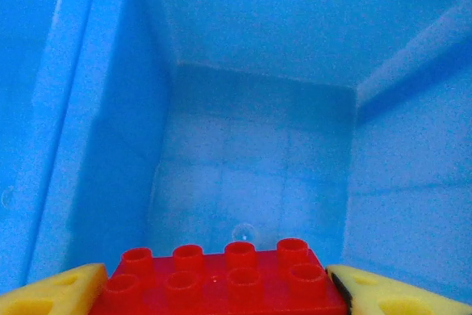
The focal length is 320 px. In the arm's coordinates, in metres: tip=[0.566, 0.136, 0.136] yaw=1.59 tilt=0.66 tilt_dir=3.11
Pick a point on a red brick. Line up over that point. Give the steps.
Red brick: at (215, 296)
Spot straight below the gripper: (215, 283)
Error right in the picture ≈ -0.001 m
Error up in the picture ≈ 0.000 m
Picture right, in the arm's axes = (cos(yaw), sin(yaw)) = (cos(1.59), sin(1.59)) = (-0.019, 1.000)
Picture up, in the arm's axes = (-sin(yaw), cos(yaw)) = (-1.000, -0.019)
Move = error right × picture right + error up × picture up = -0.001 × (-0.019, 1.000) + 0.000 × (-1.000, -0.019) = (0.000, -0.001) m
Target = tip + move = (0.566, 0.136) + (0.000, -0.001) = (0.566, 0.135) m
Distance to move = √(0.000² + (-0.001)²) = 0.001 m
Already lined up (within 0.02 m)? 0.001 < 0.02, so yes
